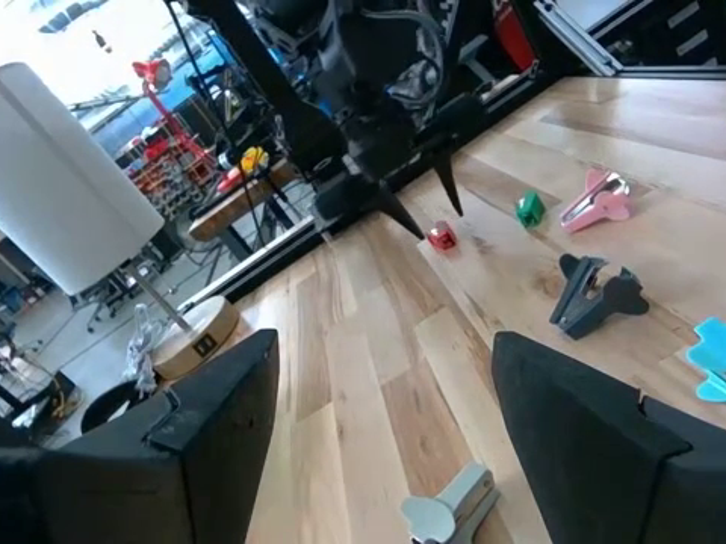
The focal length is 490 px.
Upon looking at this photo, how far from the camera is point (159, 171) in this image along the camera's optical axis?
448.7cm

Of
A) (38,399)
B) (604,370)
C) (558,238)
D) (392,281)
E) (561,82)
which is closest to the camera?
(604,370)

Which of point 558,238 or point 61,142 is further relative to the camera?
point 61,142

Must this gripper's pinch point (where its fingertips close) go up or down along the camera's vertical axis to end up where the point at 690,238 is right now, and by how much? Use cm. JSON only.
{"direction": "up", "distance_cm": 4.3}

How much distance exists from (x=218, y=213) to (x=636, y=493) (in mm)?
1820

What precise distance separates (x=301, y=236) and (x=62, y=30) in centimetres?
434.5

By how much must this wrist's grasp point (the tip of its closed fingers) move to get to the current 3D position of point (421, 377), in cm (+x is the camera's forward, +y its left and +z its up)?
(26.7, -3.8, -6.0)

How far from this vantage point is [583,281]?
32.5 cm

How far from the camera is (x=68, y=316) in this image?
465.8 cm

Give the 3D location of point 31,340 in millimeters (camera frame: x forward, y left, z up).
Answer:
(4320, 3026, -626)

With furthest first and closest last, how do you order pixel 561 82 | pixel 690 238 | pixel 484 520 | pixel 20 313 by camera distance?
pixel 20 313 > pixel 561 82 > pixel 690 238 > pixel 484 520

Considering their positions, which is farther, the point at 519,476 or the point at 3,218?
the point at 3,218

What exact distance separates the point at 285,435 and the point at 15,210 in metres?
0.415

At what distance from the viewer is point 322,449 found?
14.75 inches

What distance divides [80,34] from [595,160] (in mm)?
4687

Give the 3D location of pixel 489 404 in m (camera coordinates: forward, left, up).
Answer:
(0.317, -0.081, -0.085)

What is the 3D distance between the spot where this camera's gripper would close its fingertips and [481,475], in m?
0.180

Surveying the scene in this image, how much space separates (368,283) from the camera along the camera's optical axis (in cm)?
55.9

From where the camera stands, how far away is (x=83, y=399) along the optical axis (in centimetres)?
344.7

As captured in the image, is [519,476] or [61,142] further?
[61,142]

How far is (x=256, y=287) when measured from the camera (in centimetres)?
78.2

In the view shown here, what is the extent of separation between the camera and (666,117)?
47.5 cm

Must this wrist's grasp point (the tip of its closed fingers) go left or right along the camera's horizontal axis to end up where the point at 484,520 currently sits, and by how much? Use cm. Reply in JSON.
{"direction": "right", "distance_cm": 5.7}

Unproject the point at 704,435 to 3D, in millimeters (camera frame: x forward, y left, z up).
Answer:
(64, -44, -21)

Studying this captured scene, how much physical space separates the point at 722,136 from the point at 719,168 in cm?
4.9

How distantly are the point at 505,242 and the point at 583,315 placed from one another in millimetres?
156

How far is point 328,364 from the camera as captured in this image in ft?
1.543
